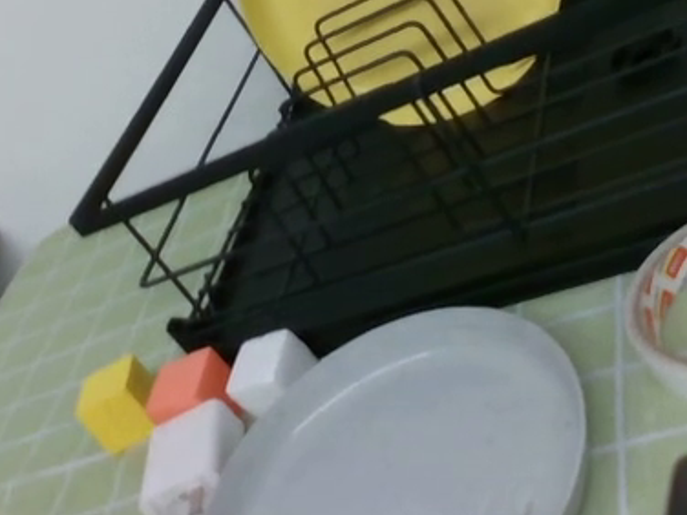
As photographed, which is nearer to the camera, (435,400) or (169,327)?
(435,400)

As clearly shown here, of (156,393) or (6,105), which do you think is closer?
(156,393)

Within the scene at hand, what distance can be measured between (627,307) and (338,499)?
0.149 meters

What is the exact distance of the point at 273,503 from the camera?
0.509m

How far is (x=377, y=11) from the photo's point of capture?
2.076ft

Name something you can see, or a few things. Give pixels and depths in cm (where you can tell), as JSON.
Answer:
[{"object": "plate", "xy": [401, 481], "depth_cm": 47.6}, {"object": "rack", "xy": [598, 125]}]

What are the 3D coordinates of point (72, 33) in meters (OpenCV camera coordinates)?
(-0.213, -0.176, 0.861)

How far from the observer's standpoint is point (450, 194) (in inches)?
22.89

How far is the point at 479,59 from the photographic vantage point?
437 millimetres

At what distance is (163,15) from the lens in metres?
0.834

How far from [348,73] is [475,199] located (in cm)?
11.7

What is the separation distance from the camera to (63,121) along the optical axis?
3.034 ft

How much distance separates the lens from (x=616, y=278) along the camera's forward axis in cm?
49.1

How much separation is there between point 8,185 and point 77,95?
0.140 meters

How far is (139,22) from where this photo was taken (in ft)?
2.760

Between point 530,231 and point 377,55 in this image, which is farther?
point 377,55

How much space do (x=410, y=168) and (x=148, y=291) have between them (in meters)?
0.200

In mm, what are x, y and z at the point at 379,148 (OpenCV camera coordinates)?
(21, -65, 658)
